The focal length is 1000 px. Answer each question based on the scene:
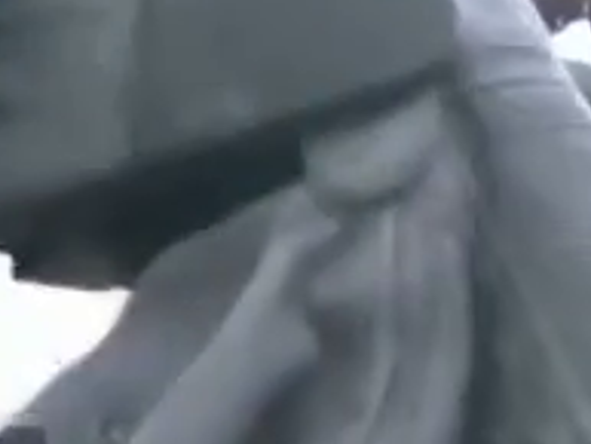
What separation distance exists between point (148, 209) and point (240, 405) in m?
0.030

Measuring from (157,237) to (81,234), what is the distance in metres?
0.012

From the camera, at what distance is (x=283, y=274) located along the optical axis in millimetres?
124

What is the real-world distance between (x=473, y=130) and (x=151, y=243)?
0.047 m

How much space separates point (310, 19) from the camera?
12.1cm

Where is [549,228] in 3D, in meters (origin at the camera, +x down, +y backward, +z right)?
(0.001, -0.125, 0.030)

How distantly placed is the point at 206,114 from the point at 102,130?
13mm

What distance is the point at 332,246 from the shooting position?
12.5 centimetres

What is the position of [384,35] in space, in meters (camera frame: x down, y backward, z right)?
(-0.021, -0.120, 0.010)

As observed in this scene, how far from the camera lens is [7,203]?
0.122m

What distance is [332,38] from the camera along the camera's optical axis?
0.394ft

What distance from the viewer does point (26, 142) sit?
123mm

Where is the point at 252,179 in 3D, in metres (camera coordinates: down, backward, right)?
(-0.005, -0.130, -0.006)

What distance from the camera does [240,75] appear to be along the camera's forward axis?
0.120 m

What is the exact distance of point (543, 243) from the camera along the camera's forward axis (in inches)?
4.93

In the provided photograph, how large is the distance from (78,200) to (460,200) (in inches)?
1.88

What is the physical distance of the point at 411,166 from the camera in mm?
124
